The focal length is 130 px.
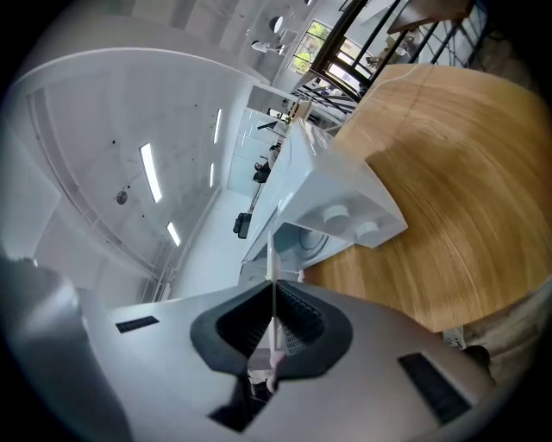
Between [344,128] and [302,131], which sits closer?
[302,131]

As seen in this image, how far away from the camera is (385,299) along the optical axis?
0.651 ft

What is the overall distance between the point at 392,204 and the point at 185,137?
5164 mm

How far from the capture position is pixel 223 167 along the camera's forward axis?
5.786 meters

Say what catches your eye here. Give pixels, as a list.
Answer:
- plate (272, 260)

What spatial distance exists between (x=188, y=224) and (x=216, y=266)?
6.675 ft

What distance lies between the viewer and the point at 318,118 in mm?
2891

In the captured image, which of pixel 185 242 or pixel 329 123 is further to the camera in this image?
pixel 185 242

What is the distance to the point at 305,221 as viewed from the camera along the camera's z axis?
0.630 feet

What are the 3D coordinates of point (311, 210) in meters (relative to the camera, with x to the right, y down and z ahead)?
(0.047, -0.011, 0.173)

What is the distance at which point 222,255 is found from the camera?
5019mm

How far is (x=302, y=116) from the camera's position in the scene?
1513 millimetres

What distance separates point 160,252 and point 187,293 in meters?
1.740

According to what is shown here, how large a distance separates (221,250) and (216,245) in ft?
1.024

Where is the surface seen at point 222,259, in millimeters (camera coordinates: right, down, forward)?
(-2197, 1663, 4962)

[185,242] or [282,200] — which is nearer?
[282,200]

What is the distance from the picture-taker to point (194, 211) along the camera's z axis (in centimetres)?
503.7

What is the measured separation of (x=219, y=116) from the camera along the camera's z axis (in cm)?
330.4
